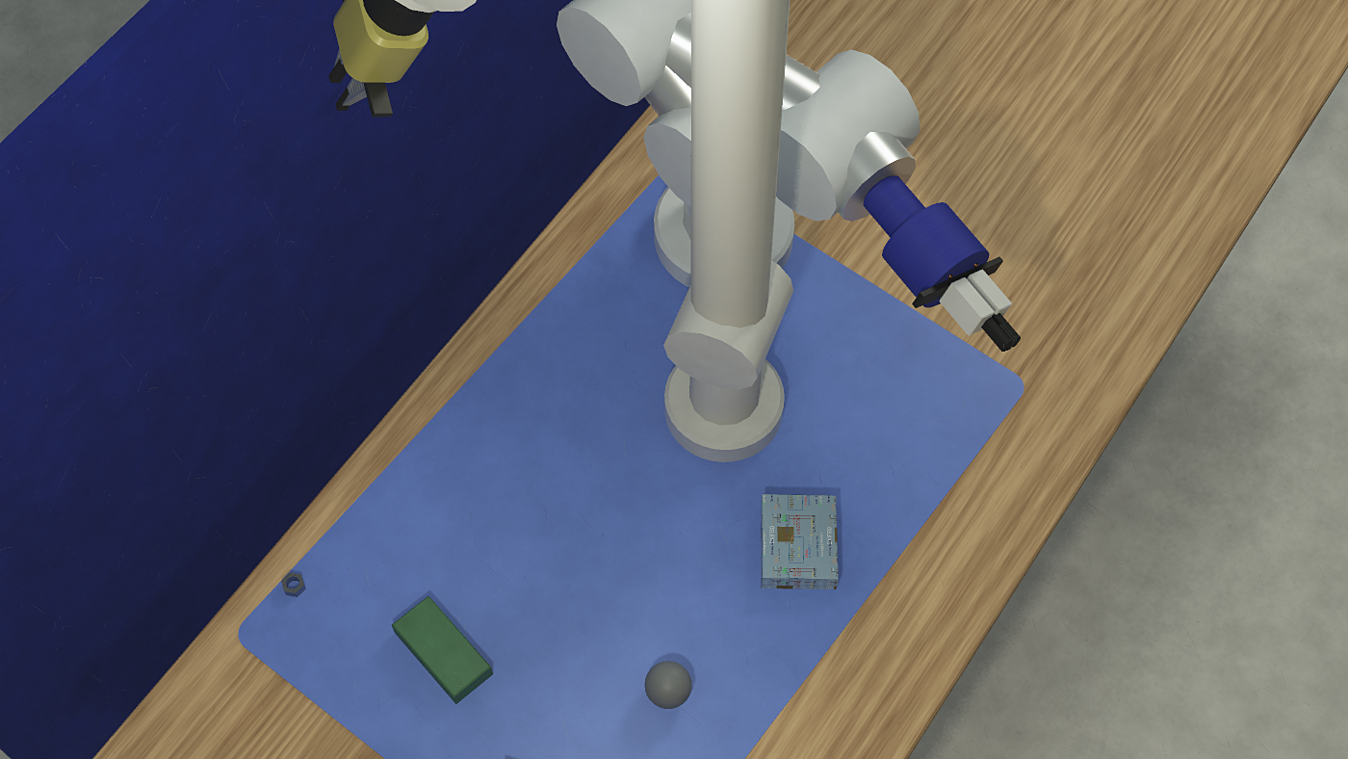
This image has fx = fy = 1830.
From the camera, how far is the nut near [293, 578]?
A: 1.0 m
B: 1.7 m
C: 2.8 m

B

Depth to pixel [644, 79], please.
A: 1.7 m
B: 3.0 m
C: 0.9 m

A

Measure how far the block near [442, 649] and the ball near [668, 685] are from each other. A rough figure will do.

0.2 m

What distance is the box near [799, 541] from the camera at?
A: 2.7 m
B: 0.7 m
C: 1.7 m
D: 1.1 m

C

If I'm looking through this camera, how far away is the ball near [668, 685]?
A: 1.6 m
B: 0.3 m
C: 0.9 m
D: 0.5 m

A

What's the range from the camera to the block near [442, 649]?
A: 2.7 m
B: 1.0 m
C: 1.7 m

C

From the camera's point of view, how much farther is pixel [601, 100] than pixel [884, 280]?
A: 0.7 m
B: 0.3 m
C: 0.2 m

A

